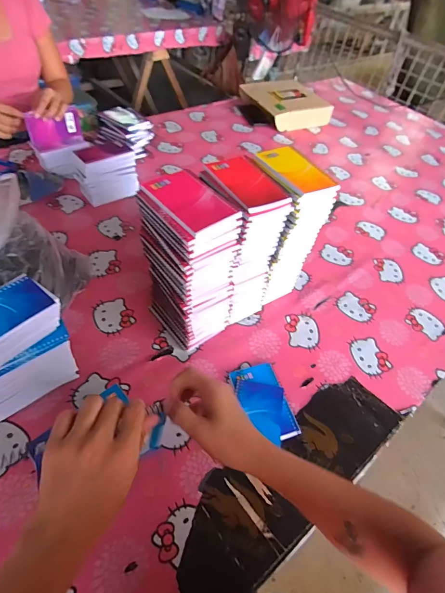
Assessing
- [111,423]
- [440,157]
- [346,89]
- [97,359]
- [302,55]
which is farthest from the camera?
[302,55]

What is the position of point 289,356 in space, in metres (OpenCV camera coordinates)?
(0.132, 0.119, 0.683)

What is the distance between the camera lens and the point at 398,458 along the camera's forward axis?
1453 mm

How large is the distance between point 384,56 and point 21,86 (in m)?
1.645

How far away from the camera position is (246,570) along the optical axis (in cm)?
46.1

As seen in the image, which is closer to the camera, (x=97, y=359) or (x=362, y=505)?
(x=362, y=505)

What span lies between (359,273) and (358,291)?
7.1 cm

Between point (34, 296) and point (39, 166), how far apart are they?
0.716m

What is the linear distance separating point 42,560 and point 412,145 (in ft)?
5.501

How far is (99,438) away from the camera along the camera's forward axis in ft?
0.982

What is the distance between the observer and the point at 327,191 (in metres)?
0.551

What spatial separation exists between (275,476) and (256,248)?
0.348 meters

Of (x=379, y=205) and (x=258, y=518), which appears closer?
(x=258, y=518)

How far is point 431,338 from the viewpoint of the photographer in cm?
75.9

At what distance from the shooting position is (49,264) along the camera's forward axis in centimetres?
64.5

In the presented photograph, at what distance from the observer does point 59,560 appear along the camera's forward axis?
272mm

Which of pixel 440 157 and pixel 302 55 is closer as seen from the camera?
pixel 440 157

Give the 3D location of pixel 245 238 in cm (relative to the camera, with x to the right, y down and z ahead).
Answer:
(3.5, -8.9, 52.5)

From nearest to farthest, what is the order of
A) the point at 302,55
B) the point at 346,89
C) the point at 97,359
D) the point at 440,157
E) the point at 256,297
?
the point at 97,359, the point at 256,297, the point at 440,157, the point at 346,89, the point at 302,55

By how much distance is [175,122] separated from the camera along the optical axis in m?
1.292

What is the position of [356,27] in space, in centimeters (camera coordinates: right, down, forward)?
(68.0, -137.1, 175.5)

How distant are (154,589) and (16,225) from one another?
609 millimetres

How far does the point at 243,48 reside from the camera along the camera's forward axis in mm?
2294
